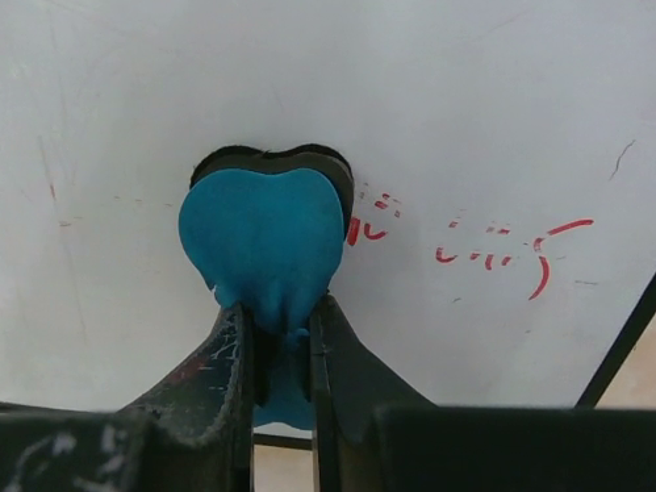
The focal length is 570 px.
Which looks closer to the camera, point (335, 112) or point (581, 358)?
point (335, 112)

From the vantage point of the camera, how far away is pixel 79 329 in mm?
168

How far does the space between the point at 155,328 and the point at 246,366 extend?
78mm

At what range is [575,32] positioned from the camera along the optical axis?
11.1cm

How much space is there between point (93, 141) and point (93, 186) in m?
0.013

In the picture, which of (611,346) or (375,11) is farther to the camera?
(611,346)

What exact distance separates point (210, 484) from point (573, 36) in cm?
10.5

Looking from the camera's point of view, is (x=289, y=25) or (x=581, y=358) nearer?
(x=289, y=25)

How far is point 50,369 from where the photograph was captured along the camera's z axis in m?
0.178

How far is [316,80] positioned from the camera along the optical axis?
0.397 ft

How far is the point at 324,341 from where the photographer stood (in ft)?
0.358

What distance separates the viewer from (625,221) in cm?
14.0

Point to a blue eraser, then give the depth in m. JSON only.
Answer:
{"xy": [263, 237], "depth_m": 0.115}

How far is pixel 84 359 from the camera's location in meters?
0.176

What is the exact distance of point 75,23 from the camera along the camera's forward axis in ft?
0.369

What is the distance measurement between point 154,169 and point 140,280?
36mm

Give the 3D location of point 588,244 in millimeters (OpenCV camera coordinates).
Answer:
(66, -1, 145)

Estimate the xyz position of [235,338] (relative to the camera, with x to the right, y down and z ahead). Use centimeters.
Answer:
(-1.8, 1.8, 10.8)
